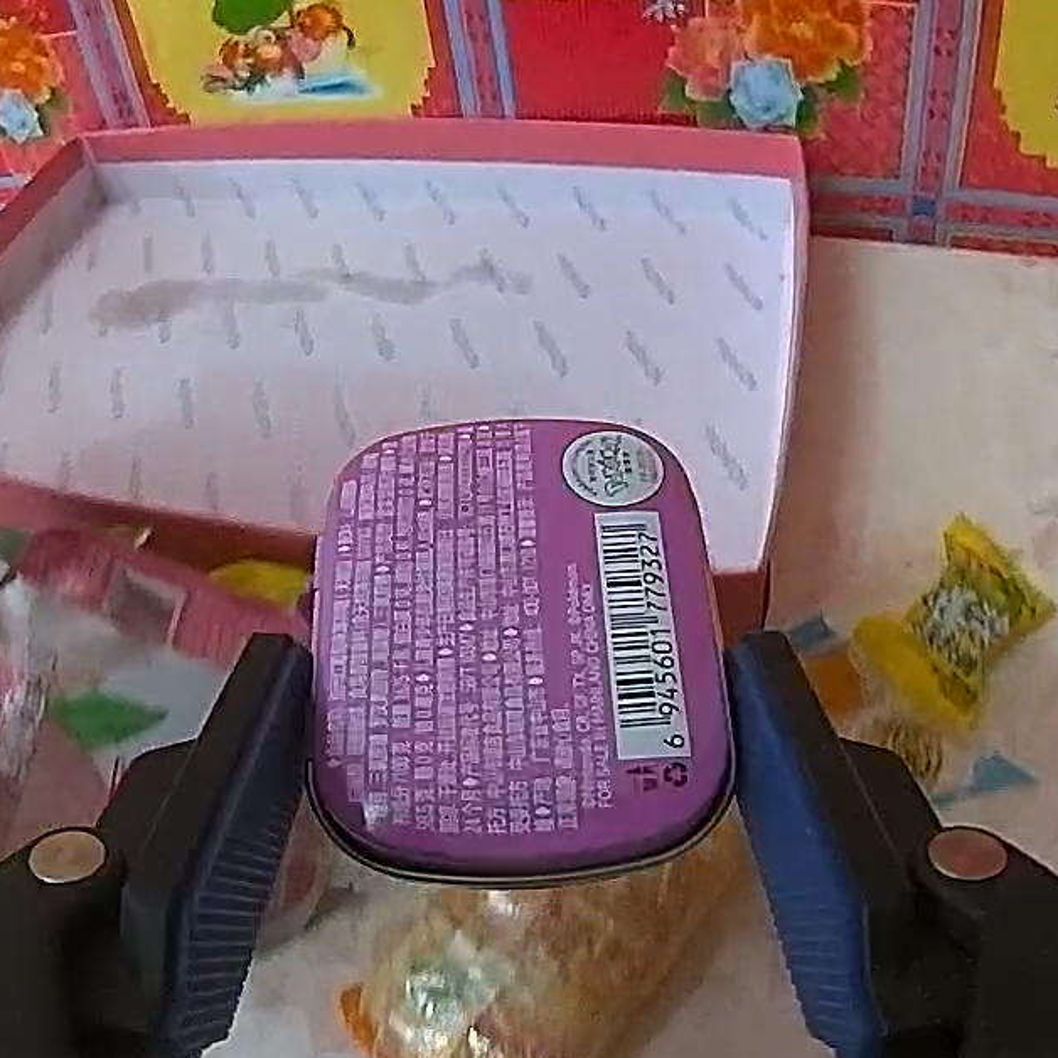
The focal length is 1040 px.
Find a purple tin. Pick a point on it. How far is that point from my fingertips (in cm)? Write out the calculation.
Where the fingertips would meet: at (533, 673), depth ≈ 12.9 cm
Purple tin: at (518, 615), depth ≈ 11.5 cm
Ahead = object depth - fingertip depth = 11.5 - 12.9 = -1.4 cm
Right of the fingertips ≈ -0.2 cm
Down from the fingertips ≈ -1.1 cm
Straight-line distance = sqrt(ahead^2 + right^2 + down^2) = sqrt((-1.4)^2 + (-0.2)^2 + (-1.1)^2) = 1.8 cm
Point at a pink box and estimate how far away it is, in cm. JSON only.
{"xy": [189, 319], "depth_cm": 33.5}
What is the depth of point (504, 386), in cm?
29.4
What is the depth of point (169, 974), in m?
0.066
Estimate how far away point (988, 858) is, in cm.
7.4
